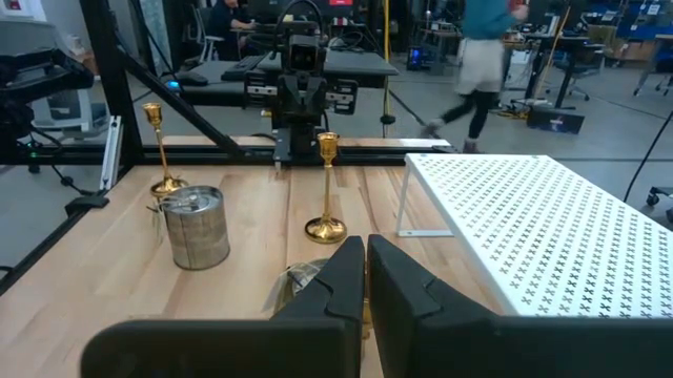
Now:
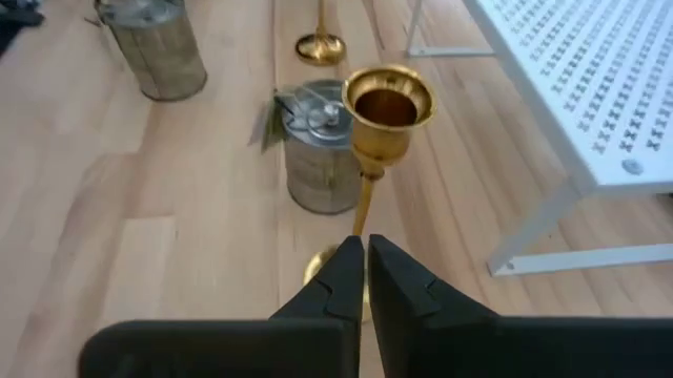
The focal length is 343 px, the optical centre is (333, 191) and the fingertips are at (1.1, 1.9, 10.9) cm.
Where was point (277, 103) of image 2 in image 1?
[288, 277]
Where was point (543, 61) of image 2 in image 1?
[483, 239]
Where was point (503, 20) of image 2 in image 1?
[453, 208]
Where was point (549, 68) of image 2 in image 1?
[488, 244]
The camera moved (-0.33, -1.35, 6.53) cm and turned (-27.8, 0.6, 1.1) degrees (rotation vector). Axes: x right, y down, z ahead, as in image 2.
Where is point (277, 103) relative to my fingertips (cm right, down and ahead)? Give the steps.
Same point in image 1: (288, 277)
Lens distortion: small
Corrected for the turn = (288, 277) rotated by (27.8, -0.6, -1.1) degrees = (284, 108)
Shift in x = 284 - 277 = 7 px, too small to triangulate
Depth ≈ 25.5 cm
Right of the camera = (x - centre x) · depth / focal length = (277 - 333) · 25.5 / 343 = -4.2 cm
Down from the camera = (y - centre y) · depth / focal length = (103 - 191) · 25.5 / 343 = -6.5 cm
From the fingertips = (right, down, depth) - fingertips = (-4.2, -6.5, 25.5) - (1.1, 1.9, 10.9) = (-5.3, -8.4, 14.6) cm
If I closed now, would that point be between the fingertips? no
